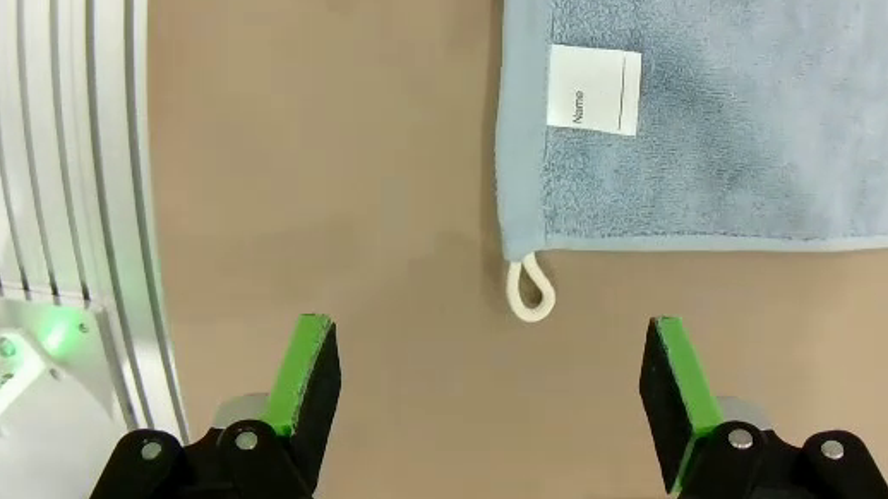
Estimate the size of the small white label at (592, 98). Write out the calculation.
Real size ~ 3.1 cm
Endpoints: (589, 129), (597, 49)
Apparent size = sqrt((597 - 589)**2 + (129 - 49)**2) = 80 px
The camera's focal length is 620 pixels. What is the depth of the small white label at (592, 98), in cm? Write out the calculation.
Depth = focal length * real size / apparent size = 620 * 3.1 / 80 = 24.0 cm
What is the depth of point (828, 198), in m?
0.257
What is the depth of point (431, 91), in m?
0.225
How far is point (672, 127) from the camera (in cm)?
23.9
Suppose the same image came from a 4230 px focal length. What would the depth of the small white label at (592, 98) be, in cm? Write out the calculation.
Depth = focal length * real size / apparent size = 4230 * 3.1 / 80 = 163.9 cm
